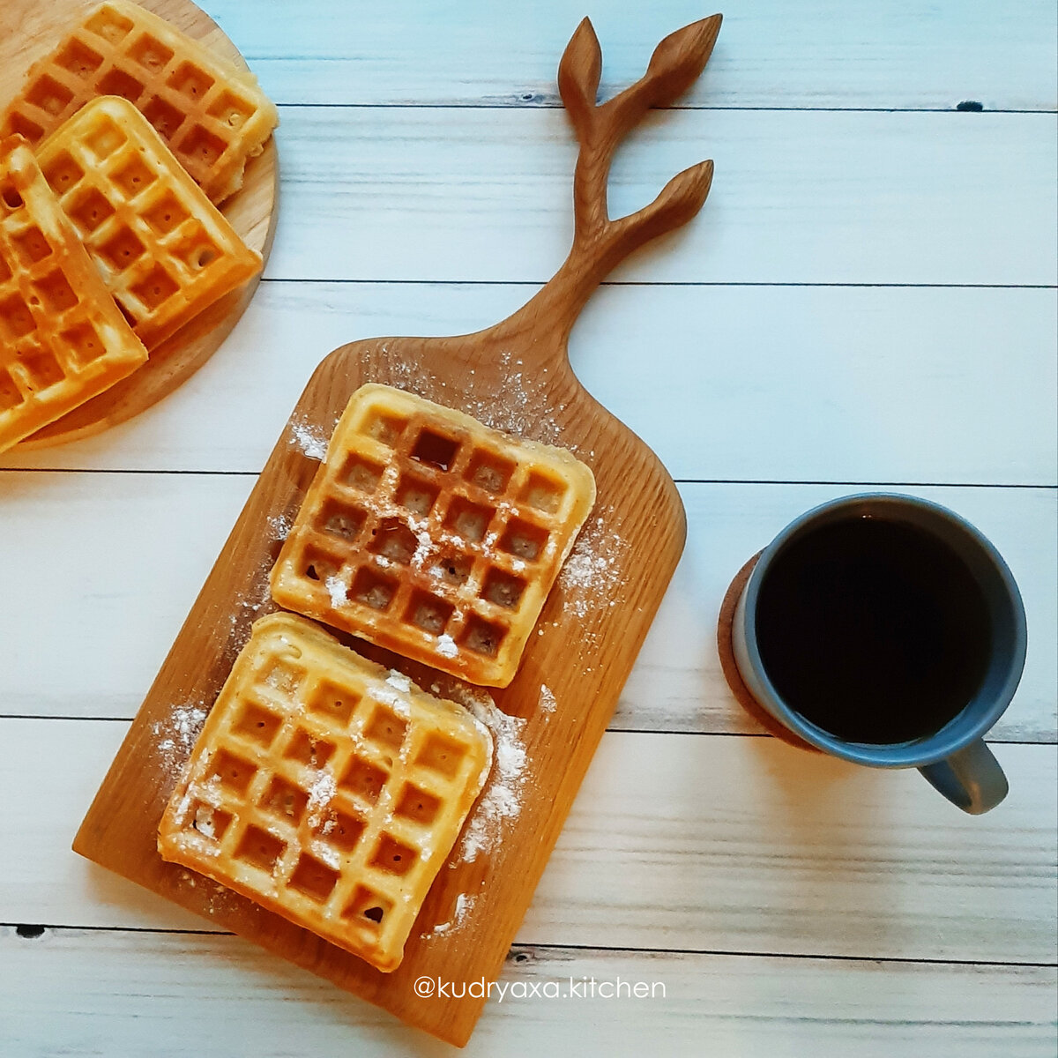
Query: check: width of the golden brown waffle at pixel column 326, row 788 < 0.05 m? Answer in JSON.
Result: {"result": false}
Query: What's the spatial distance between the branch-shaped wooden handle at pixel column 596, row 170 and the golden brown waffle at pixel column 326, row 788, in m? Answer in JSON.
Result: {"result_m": 0.249}
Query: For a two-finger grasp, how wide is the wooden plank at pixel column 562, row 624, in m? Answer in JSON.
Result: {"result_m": 0.149}
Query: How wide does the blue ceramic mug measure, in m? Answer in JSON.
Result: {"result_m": 0.092}
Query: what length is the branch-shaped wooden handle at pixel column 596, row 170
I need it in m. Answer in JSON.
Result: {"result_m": 0.134}
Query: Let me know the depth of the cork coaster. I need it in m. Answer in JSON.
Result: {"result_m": 0.526}
